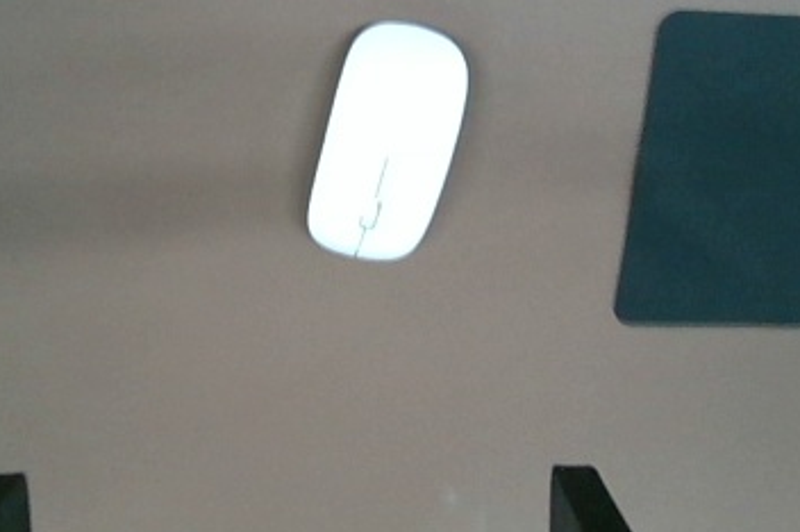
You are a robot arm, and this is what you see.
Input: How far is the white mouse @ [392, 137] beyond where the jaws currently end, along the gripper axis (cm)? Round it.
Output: 24
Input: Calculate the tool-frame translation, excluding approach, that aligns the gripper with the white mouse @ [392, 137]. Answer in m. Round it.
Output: 0.03 right; 0.05 up
